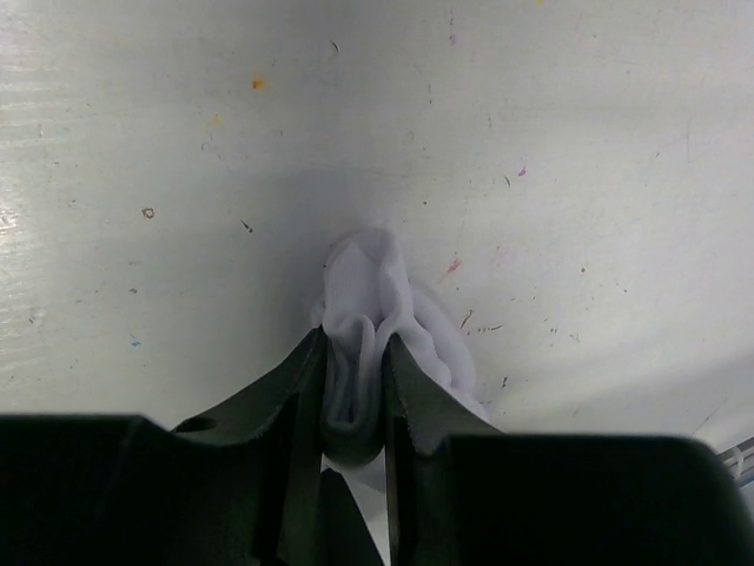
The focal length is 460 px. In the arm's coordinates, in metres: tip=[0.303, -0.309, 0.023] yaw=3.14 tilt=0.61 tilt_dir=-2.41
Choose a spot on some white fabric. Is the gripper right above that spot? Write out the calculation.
White fabric: at (371, 277)
Where the gripper would land: (356, 340)
Offset right in the picture ≈ 0.009 m
Offset up in the picture ≈ 0.017 m
Picture right, in the arm's axes = (cos(yaw), sin(yaw)) = (cos(3.14), sin(3.14)) = (-1.000, 0.002)
Picture up, in the arm's axes = (-sin(yaw), cos(yaw)) = (-0.002, -1.000)
Move = offset right · picture right + offset up · picture up = 0.009 · (-1.000, 0.002) + 0.017 · (-0.002, -1.000) = (-0.009, -0.017) m
New position = tip + move = (0.303, -0.309) + (-0.009, -0.017) = (0.294, -0.326) m
Distance to move = √((-0.009)² + (-0.017)²) = 0.019 m
Lined up (within 0.02 m)? 0.019 < 0.02, so yes
